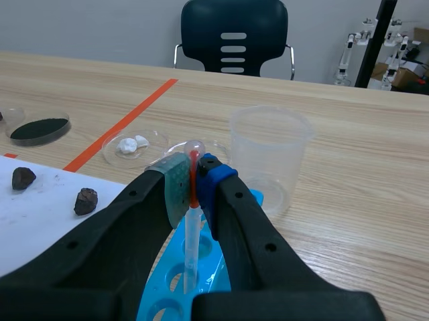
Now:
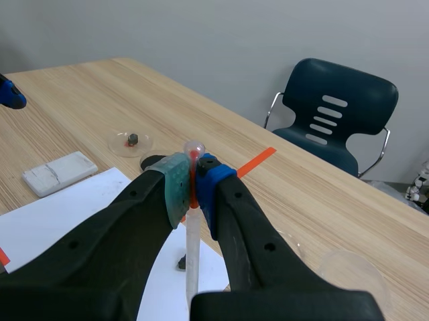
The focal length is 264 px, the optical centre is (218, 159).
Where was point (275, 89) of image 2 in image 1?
[173, 46]
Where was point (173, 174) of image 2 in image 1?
on the gripper
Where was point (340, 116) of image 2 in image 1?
[244, 49]
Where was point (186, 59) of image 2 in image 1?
[63, 40]
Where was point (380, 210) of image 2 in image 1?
[297, 94]
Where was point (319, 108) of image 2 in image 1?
[222, 48]
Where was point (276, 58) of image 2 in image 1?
[160, 11]
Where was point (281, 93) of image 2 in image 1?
[179, 45]
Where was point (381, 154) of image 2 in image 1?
[292, 70]
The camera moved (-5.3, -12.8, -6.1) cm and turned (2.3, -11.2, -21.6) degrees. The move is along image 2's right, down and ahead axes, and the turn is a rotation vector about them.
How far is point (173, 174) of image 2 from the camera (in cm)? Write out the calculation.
Same point in image 1: it moves with the camera, so can't triangulate
Depth ≈ 10.6 cm
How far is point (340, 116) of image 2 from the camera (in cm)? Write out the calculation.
Same point in image 1: (244, 49)
Lens distortion: small
Corrected for the turn = (244, 49) rotated by (-2.3, 11.2, 21.6) degrees = (335, 83)
Shift in y = 83 − 116 = -33 px
Pixels from centre = 83 − 159 = -76 px
Depth = (focal length × move down − pixels from centre × move ahead) ÷ shift = (264 × (-12.8) − (-76) × (-6.1)) ÷ (-33) = (-3379.2 − 463.6) ÷ (-33) = -3842.8 ÷ (-33) = 116.4 cm
